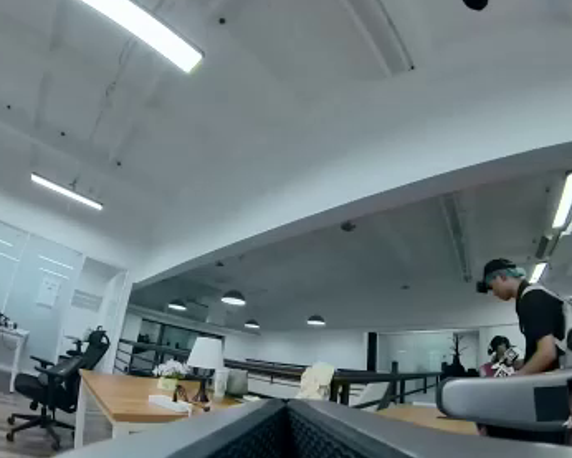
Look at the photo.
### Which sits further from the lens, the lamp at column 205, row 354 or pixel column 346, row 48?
Pixel column 346, row 48 sits farther back.

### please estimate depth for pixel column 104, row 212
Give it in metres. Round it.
That's 4.20 metres.

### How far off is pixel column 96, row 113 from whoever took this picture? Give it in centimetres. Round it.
Its depth is about 291 centimetres.

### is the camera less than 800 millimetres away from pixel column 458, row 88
No

